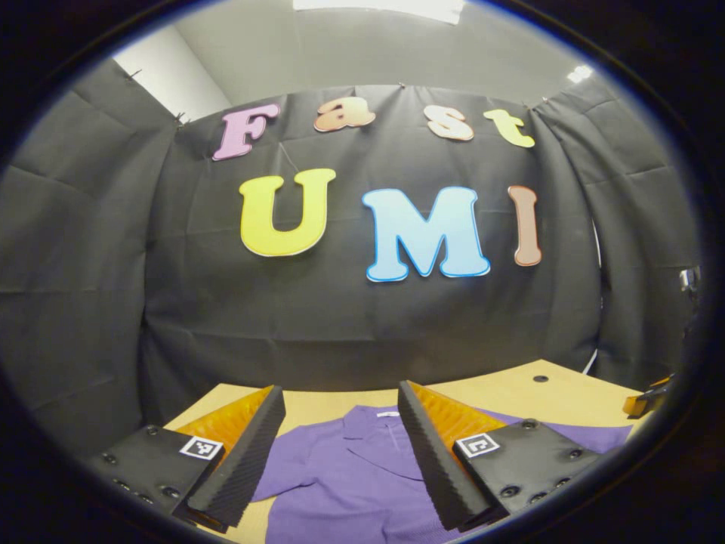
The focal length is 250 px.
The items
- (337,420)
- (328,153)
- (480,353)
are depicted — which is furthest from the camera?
(328,153)

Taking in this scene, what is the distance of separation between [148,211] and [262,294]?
0.857 meters

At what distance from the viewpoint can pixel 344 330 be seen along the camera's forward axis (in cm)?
74.0

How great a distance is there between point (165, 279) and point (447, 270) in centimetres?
111.9

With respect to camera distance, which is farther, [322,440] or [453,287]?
[453,287]

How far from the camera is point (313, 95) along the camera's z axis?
0.906 meters

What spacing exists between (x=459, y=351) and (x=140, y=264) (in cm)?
141.1

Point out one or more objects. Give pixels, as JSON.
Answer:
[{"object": "bright ceiling light panel", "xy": [379, 1]}]

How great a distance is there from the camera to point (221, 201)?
0.828m

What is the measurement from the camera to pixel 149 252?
80.3 centimetres

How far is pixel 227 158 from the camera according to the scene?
86.1 centimetres

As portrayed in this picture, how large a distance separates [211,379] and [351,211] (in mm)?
928

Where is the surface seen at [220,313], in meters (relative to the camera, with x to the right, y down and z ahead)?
(-0.517, 0.174, 0.766)

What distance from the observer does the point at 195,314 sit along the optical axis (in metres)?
0.769

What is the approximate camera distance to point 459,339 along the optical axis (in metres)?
0.732

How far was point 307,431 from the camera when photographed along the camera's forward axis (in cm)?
43.3

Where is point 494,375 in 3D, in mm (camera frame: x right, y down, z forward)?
(467, 396, 677)

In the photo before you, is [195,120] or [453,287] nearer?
[453,287]
